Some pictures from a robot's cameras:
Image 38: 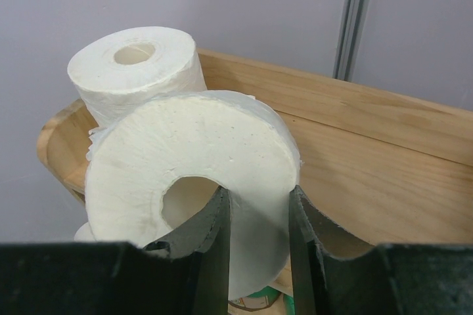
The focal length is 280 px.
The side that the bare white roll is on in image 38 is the left.
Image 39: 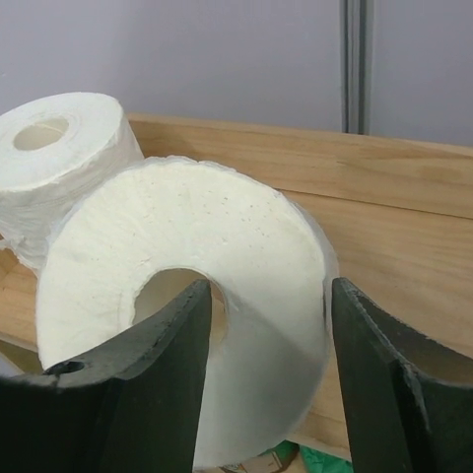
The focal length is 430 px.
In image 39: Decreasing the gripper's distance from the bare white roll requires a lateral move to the left.
